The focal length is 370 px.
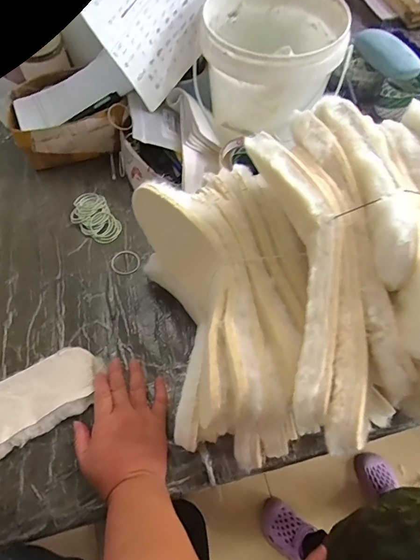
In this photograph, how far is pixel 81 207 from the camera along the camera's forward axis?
58.7cm

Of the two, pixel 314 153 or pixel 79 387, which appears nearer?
pixel 314 153

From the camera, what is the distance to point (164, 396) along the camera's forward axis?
450 millimetres

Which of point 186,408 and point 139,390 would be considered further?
point 139,390

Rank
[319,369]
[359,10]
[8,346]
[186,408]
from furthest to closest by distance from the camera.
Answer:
[359,10] → [8,346] → [186,408] → [319,369]

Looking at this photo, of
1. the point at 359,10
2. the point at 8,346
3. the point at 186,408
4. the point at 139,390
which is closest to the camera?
the point at 186,408

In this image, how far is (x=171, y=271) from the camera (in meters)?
0.45

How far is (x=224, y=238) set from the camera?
0.38 m

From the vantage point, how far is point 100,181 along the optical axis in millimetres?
625

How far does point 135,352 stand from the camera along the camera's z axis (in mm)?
496

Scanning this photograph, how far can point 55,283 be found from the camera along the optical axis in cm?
54.2

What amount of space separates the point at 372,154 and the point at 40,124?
20.47 inches

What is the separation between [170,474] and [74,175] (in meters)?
0.49

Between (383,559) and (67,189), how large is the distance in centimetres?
70.5

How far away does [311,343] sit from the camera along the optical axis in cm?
26.4

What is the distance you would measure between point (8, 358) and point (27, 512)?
183 mm

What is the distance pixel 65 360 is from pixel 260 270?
0.906ft

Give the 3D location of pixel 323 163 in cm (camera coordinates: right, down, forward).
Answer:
(9.8, -10.1, 31.1)

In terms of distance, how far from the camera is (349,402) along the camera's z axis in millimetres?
259

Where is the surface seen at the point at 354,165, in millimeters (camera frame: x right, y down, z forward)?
(120, -95, 300)

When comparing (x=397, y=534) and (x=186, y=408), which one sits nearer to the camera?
(x=186, y=408)

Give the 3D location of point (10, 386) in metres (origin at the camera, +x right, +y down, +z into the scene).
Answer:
(-0.244, 0.131, 0.457)

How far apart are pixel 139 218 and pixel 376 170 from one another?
26.0 centimetres
